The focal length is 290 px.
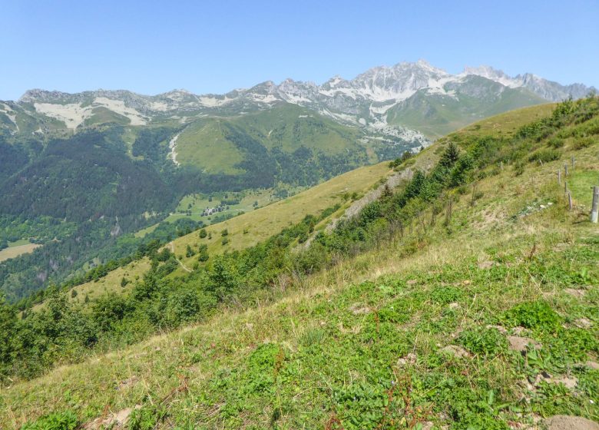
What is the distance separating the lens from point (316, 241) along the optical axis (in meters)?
69.2

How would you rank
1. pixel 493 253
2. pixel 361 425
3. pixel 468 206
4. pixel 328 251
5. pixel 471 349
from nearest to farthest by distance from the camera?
pixel 361 425, pixel 471 349, pixel 493 253, pixel 468 206, pixel 328 251

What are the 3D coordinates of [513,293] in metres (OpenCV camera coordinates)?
(6.29, 2.32, 8.46)

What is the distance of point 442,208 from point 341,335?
32.2 metres

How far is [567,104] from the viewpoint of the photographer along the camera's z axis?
68.3 m

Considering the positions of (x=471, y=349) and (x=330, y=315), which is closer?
(x=471, y=349)

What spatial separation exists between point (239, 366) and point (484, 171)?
46.5 m

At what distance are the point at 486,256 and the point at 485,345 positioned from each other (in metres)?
6.42

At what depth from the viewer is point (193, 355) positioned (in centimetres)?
929

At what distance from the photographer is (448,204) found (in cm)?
3195

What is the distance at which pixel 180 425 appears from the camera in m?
6.10

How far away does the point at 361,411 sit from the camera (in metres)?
5.56

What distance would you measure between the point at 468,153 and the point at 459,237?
53.9m

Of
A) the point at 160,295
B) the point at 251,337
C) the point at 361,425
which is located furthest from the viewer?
the point at 160,295

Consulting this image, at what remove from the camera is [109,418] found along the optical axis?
7.03 metres

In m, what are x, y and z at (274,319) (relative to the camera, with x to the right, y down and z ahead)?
(-0.93, 3.87, 10.69)

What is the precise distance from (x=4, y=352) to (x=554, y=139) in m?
78.9

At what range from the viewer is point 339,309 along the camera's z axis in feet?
33.6

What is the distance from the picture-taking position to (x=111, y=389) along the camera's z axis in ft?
27.2

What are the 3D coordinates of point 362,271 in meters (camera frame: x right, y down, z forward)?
(3.43, 3.05, 15.55)

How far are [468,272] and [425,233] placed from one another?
17.5 metres

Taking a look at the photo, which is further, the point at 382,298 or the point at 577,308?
the point at 382,298

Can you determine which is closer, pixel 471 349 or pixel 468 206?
pixel 471 349
